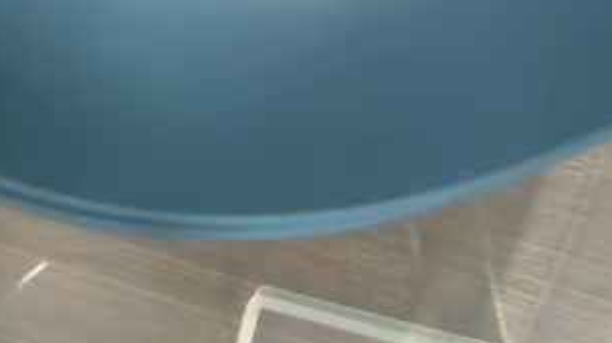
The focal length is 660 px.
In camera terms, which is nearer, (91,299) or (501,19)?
(501,19)

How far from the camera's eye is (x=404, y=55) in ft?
0.467

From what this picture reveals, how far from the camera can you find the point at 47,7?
0.451 ft

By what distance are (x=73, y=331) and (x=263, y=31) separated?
0.349 ft

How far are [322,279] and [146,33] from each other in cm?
7.9

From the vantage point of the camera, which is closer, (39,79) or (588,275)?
(39,79)

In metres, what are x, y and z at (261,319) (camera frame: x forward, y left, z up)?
(0.182, 0.013, -0.041)

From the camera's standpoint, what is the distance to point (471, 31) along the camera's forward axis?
14.2cm

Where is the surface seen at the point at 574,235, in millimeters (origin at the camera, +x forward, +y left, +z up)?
(170, -64, -15)

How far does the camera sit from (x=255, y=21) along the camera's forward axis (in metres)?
0.148

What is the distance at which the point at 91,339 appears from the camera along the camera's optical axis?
0.187 m

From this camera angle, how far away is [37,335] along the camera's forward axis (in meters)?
0.188

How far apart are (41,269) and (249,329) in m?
0.062

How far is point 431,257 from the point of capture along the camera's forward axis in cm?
17.4

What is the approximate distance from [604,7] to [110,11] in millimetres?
102

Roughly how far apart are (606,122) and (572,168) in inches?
1.47

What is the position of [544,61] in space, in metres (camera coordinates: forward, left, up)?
(0.136, -0.046, 0.022)

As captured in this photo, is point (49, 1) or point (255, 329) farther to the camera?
point (255, 329)

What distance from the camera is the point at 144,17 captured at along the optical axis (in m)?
0.144

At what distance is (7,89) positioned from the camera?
0.124m

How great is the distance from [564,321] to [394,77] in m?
0.083
